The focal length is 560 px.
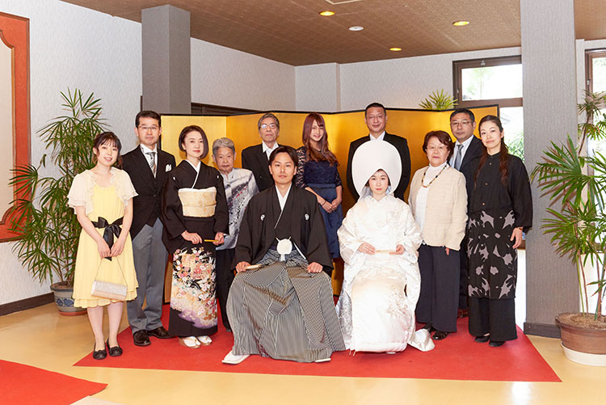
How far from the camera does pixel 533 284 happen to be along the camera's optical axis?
4.11 m

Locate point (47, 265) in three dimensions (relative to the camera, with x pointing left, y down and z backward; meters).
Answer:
(2.23, 0.55, -4.86)

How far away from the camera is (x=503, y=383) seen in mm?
3158

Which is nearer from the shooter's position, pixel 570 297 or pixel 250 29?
pixel 570 297

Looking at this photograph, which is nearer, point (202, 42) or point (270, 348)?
point (270, 348)

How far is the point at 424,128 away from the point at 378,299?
2.35m

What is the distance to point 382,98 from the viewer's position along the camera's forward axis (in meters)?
8.87

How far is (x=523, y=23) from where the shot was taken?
412cm

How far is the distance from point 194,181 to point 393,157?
55.8 inches

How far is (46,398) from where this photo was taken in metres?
3.01

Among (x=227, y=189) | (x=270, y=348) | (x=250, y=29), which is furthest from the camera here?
(x=250, y=29)

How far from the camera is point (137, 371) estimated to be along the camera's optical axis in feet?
11.3

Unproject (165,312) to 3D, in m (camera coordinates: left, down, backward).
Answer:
(1.23, 0.98, -4.96)

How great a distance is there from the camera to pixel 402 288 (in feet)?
11.9

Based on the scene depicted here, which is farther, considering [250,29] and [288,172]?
[250,29]

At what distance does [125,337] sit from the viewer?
420 cm

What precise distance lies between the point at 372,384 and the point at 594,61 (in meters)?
6.45

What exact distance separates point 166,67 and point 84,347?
295 cm

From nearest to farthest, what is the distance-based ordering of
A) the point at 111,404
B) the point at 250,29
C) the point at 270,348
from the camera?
the point at 111,404 → the point at 270,348 → the point at 250,29

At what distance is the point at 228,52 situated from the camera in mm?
7754

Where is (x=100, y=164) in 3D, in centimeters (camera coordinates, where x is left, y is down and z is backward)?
(134, -25, -368)

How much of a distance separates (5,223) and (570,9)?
4915mm

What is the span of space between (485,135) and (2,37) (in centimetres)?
415
